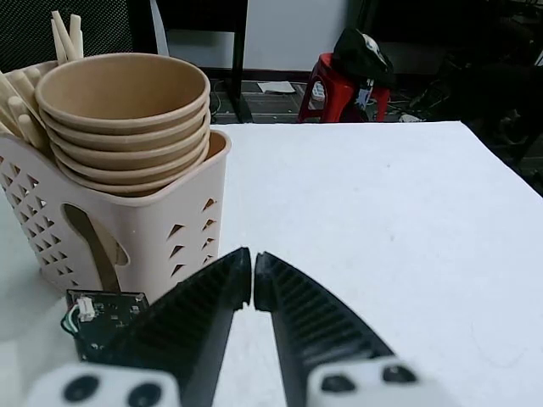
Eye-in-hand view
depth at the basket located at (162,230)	7.0 inches
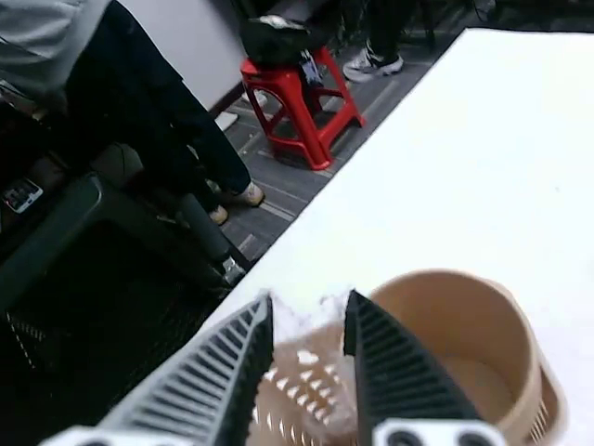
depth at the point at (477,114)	16.5 inches
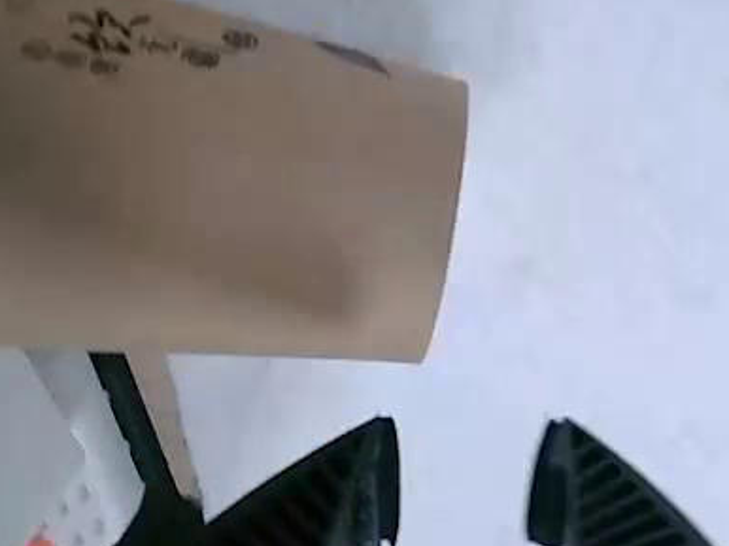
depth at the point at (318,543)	4.1 inches
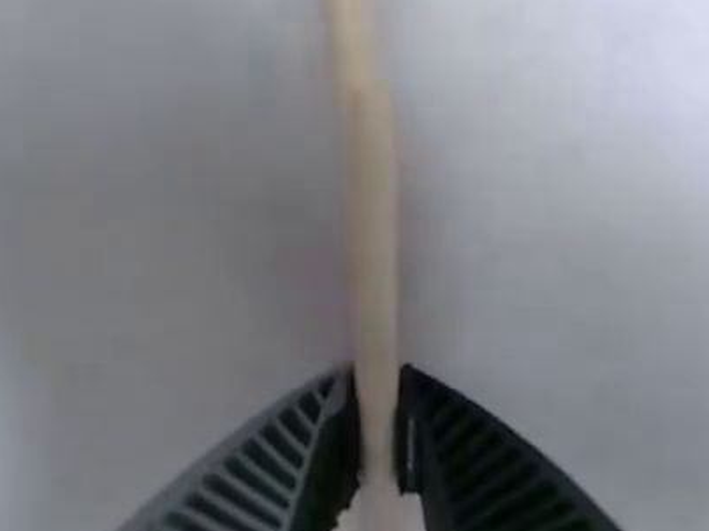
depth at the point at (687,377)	5.2 inches
